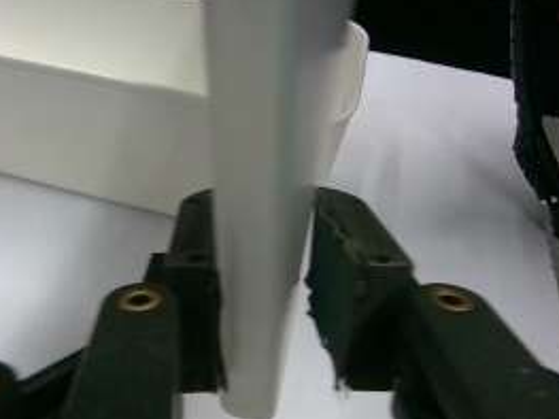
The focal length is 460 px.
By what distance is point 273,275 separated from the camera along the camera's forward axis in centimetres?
7.5

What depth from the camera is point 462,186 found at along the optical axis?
12.87 inches

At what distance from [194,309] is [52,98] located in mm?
179

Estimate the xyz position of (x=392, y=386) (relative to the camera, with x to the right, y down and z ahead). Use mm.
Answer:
(20, 32, 87)

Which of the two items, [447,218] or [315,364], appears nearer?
[315,364]

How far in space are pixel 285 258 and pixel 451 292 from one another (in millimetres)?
27

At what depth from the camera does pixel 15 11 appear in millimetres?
281

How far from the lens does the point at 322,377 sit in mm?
220

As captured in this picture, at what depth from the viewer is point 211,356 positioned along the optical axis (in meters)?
0.083

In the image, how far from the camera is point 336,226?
0.091m

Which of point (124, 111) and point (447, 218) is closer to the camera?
point (124, 111)

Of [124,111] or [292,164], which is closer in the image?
[292,164]

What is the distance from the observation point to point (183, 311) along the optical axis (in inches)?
3.11

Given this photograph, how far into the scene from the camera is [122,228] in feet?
0.852

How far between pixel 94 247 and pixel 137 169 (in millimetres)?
52

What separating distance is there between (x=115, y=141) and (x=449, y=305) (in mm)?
194

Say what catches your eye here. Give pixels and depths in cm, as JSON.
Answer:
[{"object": "case", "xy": [264, 171], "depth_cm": 6.4}]

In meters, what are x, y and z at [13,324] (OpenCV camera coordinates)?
(-0.130, 0.057, 0.211)
